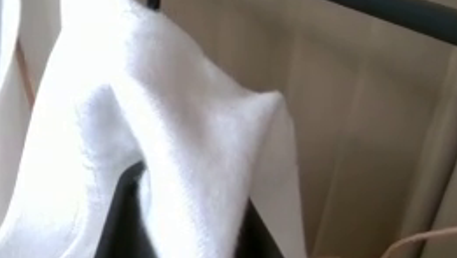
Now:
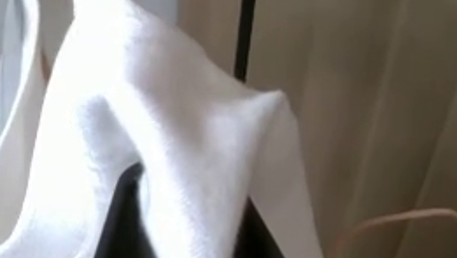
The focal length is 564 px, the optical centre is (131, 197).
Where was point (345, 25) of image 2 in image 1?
[245, 68]
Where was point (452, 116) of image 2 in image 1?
[343, 151]
